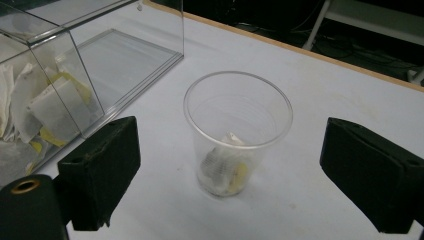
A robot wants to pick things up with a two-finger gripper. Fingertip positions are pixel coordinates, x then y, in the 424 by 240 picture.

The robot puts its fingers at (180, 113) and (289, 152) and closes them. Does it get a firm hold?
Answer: Yes

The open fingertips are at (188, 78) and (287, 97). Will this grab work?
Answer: No

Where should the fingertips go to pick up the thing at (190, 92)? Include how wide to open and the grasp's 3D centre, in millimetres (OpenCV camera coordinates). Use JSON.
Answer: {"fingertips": [[175, 117], [293, 145]], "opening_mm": 90, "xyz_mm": [16, 8, 163]}

